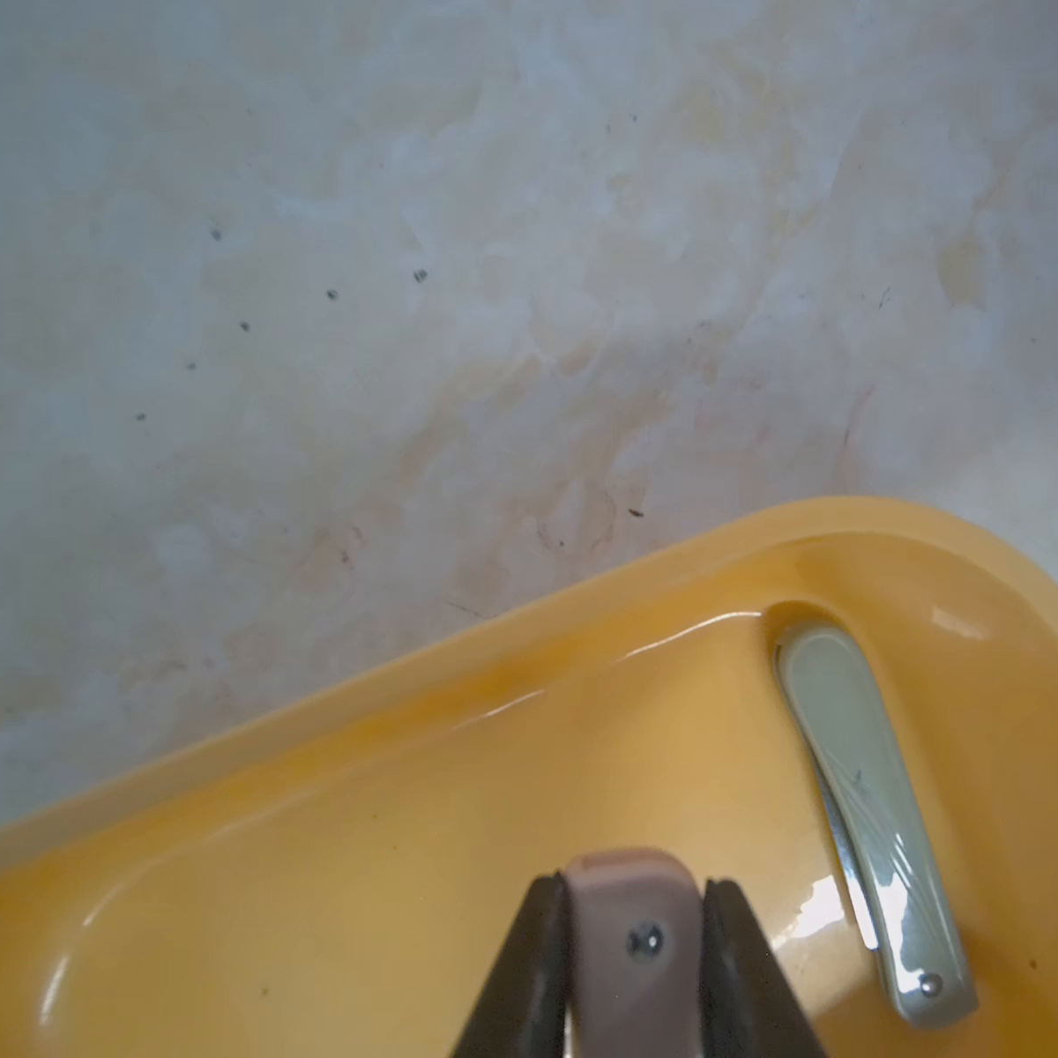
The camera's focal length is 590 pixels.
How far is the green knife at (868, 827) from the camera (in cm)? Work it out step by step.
True size ~ 2.0 cm
Edge pixels: (835, 838), (919, 811)
Size in the image = sqrt((919 - 835)**2 + (838 - 811)**2) = 88 px
Distance from the camera = focal length * true size / size in the image = 590 * 2.0 / 88 = 13.4 cm
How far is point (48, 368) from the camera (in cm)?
13.7
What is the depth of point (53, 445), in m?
0.137
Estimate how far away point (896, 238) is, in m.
0.153
